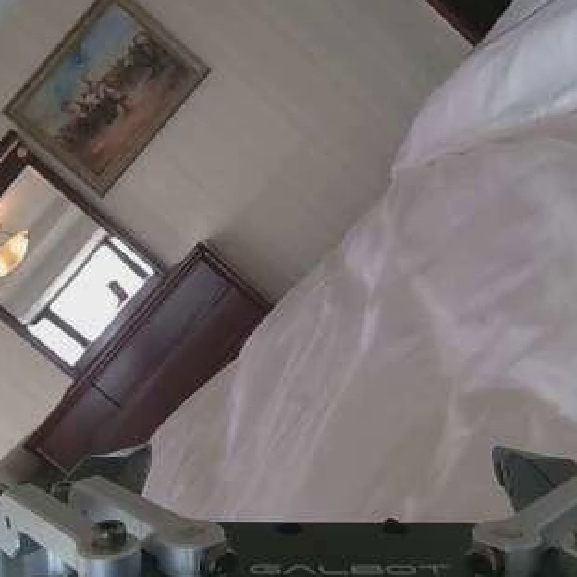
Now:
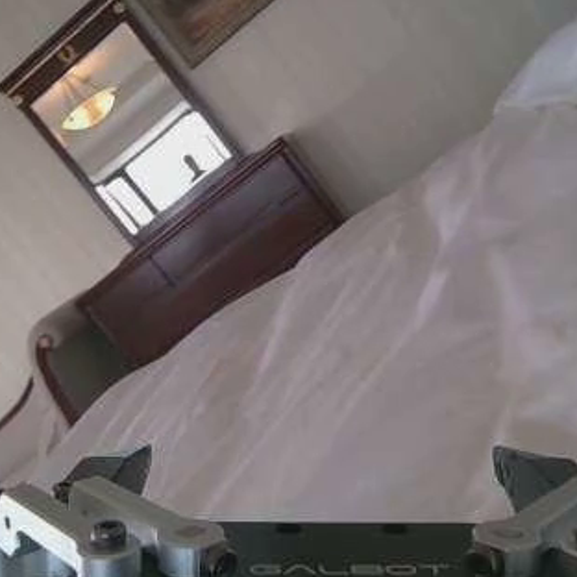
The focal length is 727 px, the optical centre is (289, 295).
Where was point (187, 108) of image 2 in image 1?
[104, 235]
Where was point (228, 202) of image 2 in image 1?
[160, 314]
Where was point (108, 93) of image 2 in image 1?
[21, 237]
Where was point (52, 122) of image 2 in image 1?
out of view
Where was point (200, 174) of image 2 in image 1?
[126, 297]
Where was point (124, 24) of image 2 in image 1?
[29, 167]
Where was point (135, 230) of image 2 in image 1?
[73, 362]
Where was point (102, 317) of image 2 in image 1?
[54, 454]
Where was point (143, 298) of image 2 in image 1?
[93, 427]
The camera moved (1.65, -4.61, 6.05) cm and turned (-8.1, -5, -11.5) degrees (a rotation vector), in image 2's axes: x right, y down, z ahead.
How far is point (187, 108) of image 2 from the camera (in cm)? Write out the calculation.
In image 1: (104, 235)
Lens distortion: small
With the camera's turn undone = (104, 235) rotated by (8.1, 5, 11.5) degrees = (192, 102)
Disparity in y = 102 − 108 = -6 px, too small to triangulate
Depth by eye ≈ 338.3 cm
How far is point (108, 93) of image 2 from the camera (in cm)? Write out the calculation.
In image 1: (21, 237)
Lens distortion: small
With the camera's turn undone = (21, 237) rotated by (8.1, 5, 11.5) degrees = (112, 89)
Disparity in x = 112 − 108 = 4 px, too small to triangulate
Depth by eye ≈ 338.5 cm
